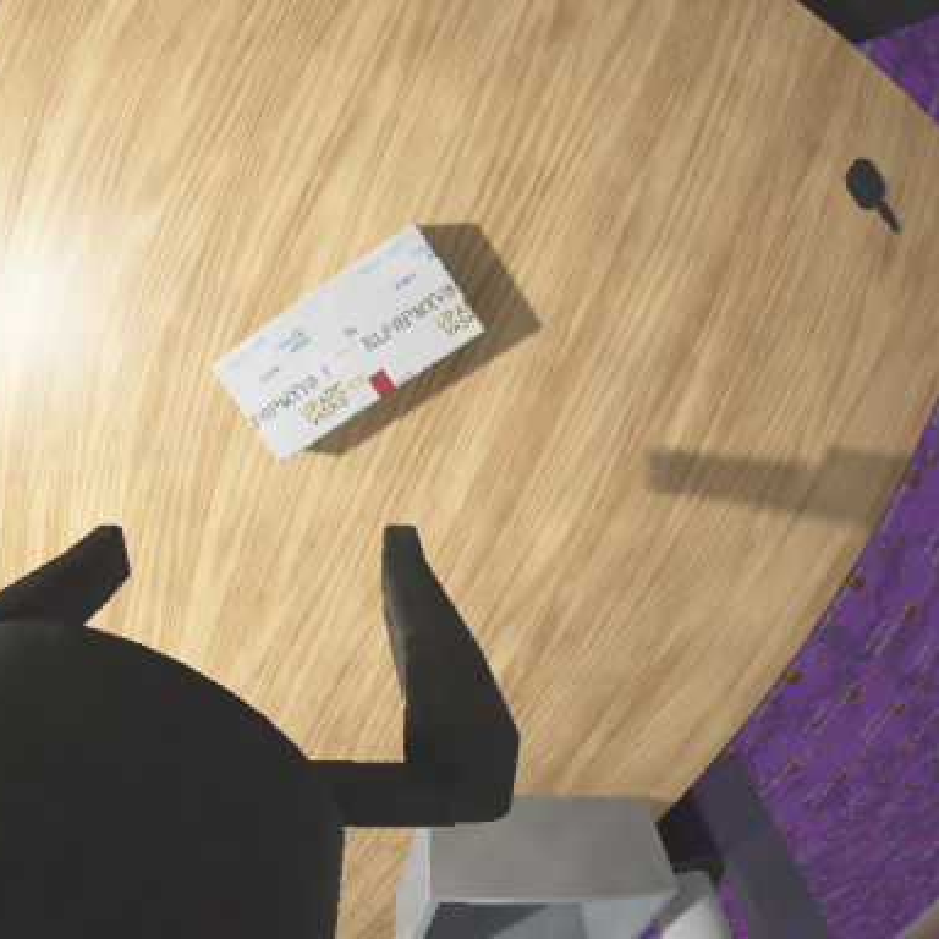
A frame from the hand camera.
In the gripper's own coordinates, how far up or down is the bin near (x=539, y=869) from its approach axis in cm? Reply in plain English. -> The up/down move of the end effector in its own frame that lines it up with the bin near (x=539, y=869) is 26.0 cm down.
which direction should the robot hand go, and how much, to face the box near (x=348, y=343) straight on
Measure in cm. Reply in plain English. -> Centering the claw on the box near (x=348, y=343) means moving it 1.7 cm to the right and 4.1 cm up.
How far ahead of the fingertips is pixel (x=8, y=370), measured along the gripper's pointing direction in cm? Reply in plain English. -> The forward distance from the fingertips along the gripper's axis to pixel (x=8, y=370) is 14.0 cm.
